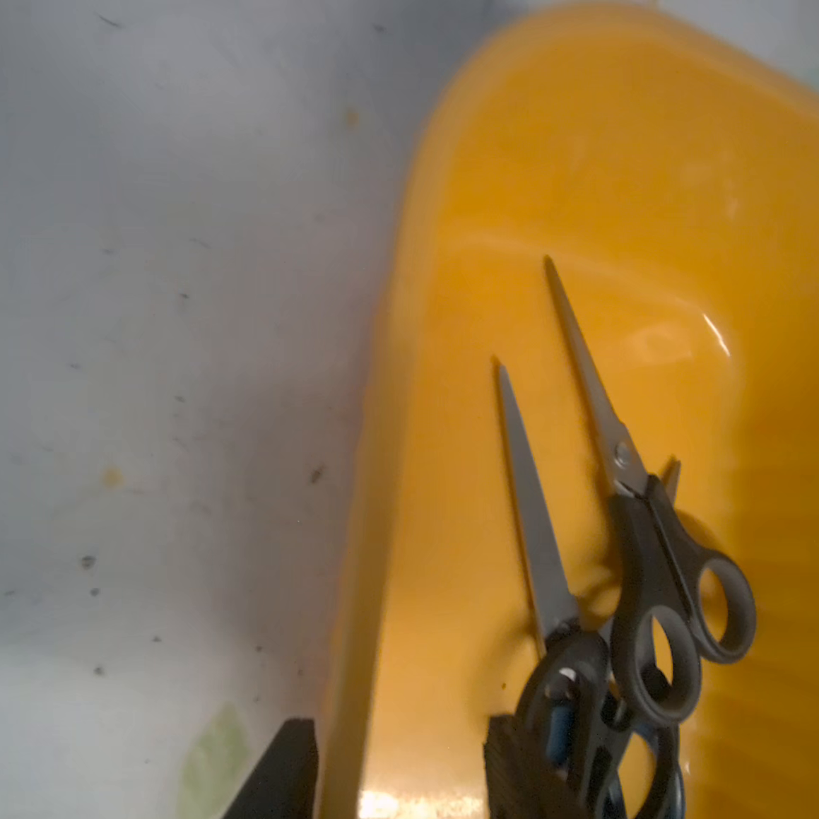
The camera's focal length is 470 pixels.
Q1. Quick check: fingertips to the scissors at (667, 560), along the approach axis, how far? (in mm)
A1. 57mm.

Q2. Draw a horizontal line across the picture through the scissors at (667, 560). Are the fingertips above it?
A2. No.

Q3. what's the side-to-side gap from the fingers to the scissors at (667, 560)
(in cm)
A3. 8.4cm to the right.

